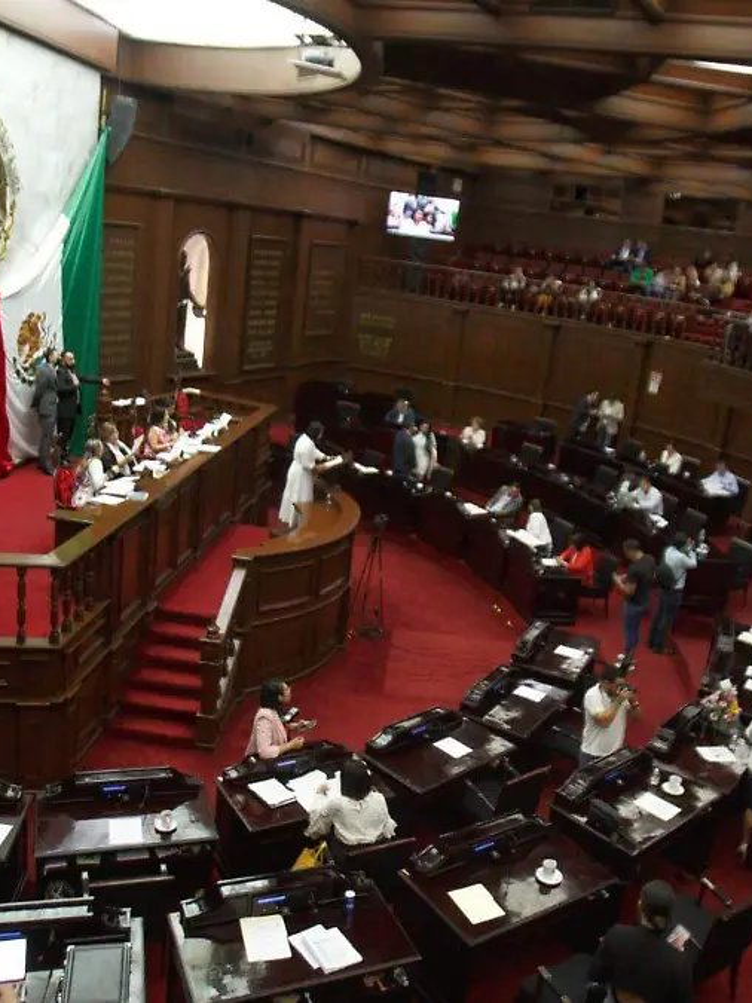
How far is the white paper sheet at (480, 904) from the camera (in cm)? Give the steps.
Edge pixels: (447, 894), (505, 914)
Actual size ≈ 35.2 cm
Size in pixels = sqrt((505 - 447)^2 + (914 - 894)^2) = 61 px
Focal length ≈ 990 px
Distance = focal length * actual size / size in pixels = 990 * 35.2 / 61 = 571.3 cm
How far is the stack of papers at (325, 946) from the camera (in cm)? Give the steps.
Edge pixels: (289, 937), (362, 959)
Actual size ≈ 39.3 cm
Size in pixels = sqrt((362 - 289)^2 + (959 - 937)^2) = 76 px
Distance = focal length * actual size / size in pixels = 990 * 39.3 / 76 = 511.9 cm
